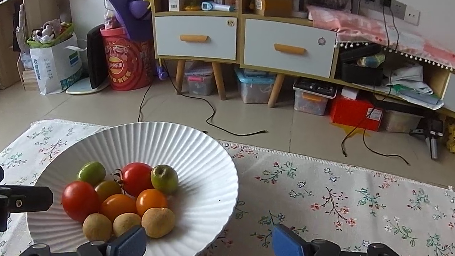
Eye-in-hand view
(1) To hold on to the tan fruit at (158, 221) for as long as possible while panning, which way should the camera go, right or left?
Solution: left
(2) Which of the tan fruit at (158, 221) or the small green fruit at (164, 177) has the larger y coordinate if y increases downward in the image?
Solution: the tan fruit
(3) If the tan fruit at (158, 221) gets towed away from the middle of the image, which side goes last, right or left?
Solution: right
